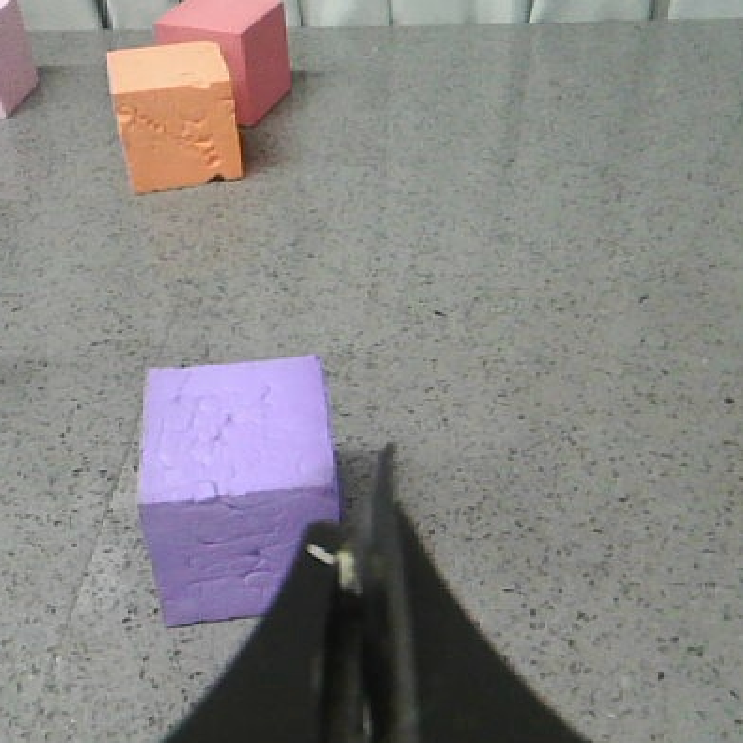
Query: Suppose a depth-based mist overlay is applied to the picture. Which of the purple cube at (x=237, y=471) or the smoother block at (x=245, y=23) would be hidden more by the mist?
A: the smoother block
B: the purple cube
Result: A: the smoother block
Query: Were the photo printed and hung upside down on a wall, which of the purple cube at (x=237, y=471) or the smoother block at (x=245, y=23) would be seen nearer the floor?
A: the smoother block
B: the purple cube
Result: A: the smoother block
